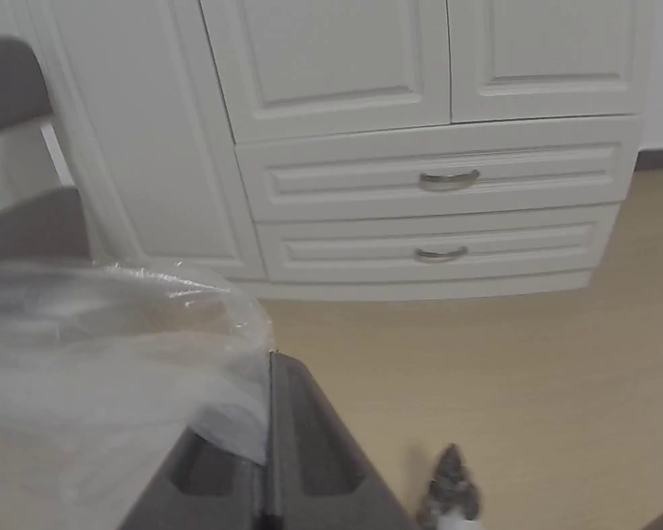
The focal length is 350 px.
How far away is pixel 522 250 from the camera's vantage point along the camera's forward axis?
74.5cm

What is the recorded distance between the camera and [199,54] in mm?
497

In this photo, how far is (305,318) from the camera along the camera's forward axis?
871 millimetres

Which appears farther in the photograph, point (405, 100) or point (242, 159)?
point (242, 159)

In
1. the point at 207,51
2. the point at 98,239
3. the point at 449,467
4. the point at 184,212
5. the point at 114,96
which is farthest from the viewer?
the point at 98,239

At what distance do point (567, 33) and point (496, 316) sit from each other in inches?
23.65

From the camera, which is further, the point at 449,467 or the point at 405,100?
the point at 405,100

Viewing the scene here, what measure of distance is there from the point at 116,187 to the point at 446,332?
834mm

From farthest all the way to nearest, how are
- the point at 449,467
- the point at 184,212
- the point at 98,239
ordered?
the point at 98,239 > the point at 184,212 > the point at 449,467

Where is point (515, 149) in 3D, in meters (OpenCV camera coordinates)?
(0.339, -0.190, 0.583)

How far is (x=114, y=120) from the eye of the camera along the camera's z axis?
58.7cm

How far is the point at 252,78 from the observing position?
527 mm

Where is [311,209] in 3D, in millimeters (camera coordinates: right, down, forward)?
(-38, -111, 704)

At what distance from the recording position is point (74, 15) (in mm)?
431

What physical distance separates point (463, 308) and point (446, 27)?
61.4 cm

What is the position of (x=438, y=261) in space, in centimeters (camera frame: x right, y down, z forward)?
(23.6, -0.3, 77.5)

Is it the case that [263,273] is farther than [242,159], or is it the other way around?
[263,273]

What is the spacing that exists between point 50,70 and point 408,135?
2.485ft

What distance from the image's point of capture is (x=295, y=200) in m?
0.690

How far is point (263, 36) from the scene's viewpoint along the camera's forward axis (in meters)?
0.478

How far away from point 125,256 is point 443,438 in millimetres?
866

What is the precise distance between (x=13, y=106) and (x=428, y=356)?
1.000 meters

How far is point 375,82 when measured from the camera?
527mm
